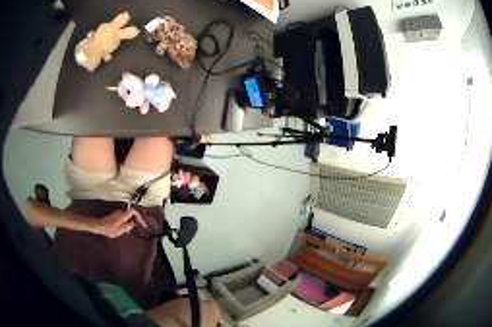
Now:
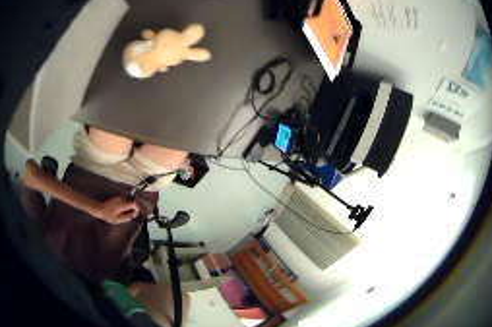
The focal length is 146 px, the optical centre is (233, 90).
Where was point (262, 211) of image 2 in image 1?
[299, 202]
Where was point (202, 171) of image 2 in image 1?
[213, 181]
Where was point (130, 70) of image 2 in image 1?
[79, 58]
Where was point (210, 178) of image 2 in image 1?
[228, 189]
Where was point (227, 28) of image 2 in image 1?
[154, 12]
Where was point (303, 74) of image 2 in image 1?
[247, 31]
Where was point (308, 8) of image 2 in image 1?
out of view
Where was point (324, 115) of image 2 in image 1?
[298, 69]
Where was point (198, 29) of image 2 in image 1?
[125, 16]
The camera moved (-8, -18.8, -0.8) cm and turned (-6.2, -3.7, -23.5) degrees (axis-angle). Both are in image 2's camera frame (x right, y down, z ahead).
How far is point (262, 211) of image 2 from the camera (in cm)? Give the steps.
In image 1: (299, 202)
Lens distortion: too large to triangulate
Depth by eye: about 216.4 cm
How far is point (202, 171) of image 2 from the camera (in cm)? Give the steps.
In image 1: (213, 181)
Lens distortion: too large to triangulate
Depth by eye: about 115.4 cm
